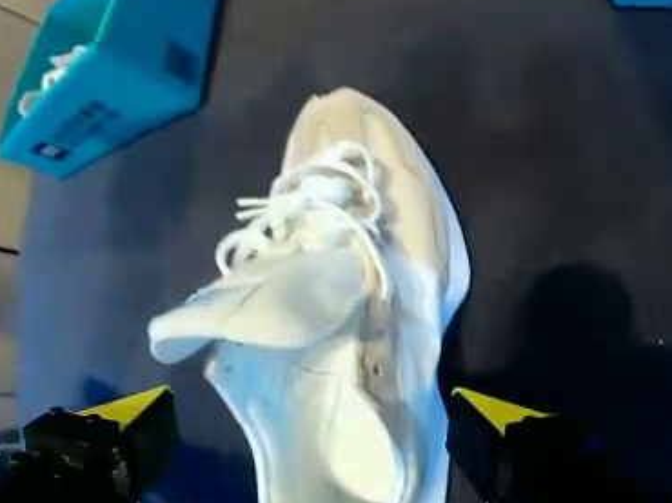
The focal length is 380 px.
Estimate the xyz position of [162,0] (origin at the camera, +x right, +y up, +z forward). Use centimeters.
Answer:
(-18.0, 27.0, 31.3)

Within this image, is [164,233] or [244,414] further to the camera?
[164,233]

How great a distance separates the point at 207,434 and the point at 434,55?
374 mm

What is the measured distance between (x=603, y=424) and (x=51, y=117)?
0.590 metres

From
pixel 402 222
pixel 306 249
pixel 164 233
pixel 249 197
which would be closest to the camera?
pixel 306 249

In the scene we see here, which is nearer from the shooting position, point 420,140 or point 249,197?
point 420,140

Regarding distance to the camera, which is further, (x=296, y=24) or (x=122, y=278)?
(x=122, y=278)

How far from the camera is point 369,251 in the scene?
0.158m

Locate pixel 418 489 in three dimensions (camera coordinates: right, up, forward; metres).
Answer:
(0.040, -0.110, 0.150)

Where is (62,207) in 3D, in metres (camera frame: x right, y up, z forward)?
(-0.452, 0.075, 0.515)

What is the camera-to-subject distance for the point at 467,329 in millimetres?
225

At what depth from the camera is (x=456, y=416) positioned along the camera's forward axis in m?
0.102

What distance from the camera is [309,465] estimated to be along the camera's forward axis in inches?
7.49

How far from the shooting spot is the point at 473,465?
8.8 cm

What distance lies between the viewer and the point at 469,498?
7.95 inches

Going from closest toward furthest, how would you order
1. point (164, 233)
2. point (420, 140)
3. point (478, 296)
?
point (478, 296) < point (420, 140) < point (164, 233)

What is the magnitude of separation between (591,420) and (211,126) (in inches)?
15.99

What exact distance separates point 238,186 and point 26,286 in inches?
23.25

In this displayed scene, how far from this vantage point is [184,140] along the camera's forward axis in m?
0.376

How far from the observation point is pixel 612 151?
195mm

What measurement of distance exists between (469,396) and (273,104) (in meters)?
0.300

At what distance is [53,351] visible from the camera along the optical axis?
476mm

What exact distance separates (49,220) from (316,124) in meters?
0.587
